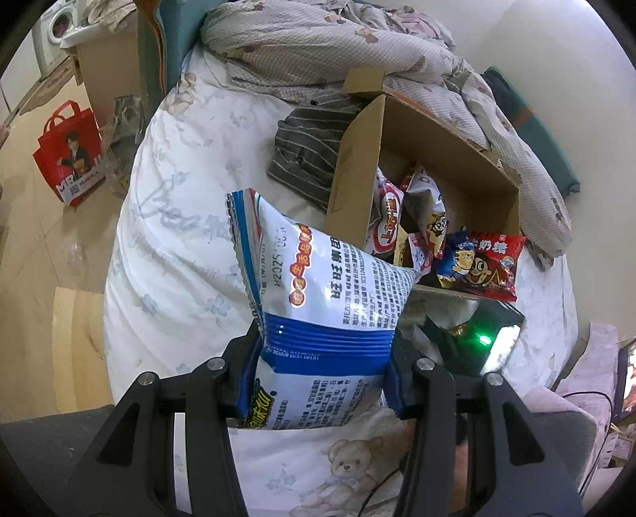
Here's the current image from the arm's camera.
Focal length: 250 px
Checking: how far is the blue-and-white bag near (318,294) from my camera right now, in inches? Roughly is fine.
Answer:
3 inches.
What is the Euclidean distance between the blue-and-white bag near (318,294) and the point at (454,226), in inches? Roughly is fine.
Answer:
14 inches.
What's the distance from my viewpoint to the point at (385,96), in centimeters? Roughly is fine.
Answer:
20 centimeters.
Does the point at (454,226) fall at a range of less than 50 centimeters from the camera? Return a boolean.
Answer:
True
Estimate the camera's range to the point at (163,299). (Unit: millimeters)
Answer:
204 millimeters.
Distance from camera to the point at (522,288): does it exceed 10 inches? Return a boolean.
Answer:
True
